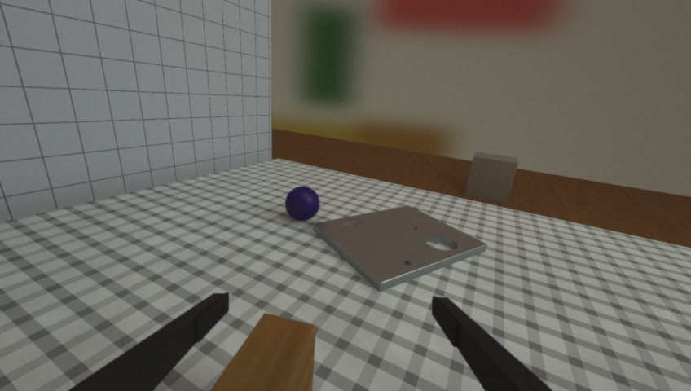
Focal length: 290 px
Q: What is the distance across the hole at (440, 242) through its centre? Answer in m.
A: 0.05
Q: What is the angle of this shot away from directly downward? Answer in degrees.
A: 70
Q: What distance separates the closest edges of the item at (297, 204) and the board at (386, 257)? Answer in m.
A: 0.02
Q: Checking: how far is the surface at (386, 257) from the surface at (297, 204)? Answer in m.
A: 0.16
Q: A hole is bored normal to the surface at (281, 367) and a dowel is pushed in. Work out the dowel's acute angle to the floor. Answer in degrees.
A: 90
